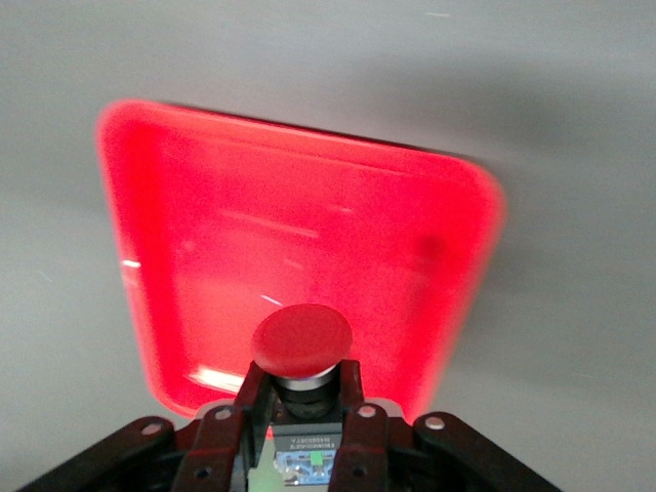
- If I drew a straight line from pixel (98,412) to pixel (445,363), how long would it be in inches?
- 17.6 inches.
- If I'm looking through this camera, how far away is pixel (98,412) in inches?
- 20.1 inches.
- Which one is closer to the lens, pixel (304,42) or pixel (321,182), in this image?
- Pixel (304,42).
